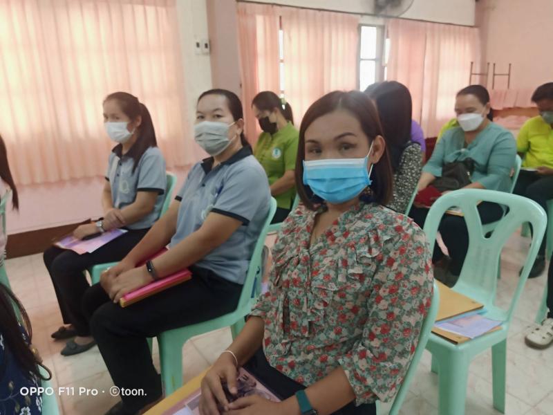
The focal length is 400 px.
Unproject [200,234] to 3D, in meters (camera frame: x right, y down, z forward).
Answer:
(-0.27, 0.10, 1.41)

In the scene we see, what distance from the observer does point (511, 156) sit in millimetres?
2377

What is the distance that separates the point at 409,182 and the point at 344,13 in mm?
3365

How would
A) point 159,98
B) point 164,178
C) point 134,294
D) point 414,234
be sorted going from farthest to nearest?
1. point 159,98
2. point 164,178
3. point 134,294
4. point 414,234

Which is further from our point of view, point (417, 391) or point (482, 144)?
point (482, 144)

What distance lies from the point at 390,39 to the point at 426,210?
3343 mm

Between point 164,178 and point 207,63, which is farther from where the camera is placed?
point 207,63

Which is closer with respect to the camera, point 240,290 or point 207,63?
point 240,290

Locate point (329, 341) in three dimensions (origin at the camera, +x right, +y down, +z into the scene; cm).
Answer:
(12, 30, 90)

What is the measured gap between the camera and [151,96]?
3547mm

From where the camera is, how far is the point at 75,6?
312 cm

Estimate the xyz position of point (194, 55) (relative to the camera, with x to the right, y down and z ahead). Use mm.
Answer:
(-765, -1417, 3727)

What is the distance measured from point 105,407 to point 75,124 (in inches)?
95.2

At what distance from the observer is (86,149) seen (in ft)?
11.0

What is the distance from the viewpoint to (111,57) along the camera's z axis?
331cm

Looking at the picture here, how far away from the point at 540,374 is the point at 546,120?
6.18ft

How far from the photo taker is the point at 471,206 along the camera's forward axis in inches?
61.0

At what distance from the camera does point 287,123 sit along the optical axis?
2811 millimetres

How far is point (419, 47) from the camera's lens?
5.26 m

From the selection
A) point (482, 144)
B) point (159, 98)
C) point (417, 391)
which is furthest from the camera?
point (159, 98)

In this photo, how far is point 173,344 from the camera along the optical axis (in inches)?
55.5

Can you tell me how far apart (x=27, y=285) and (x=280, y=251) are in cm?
252

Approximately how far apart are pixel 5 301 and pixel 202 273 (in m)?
0.77
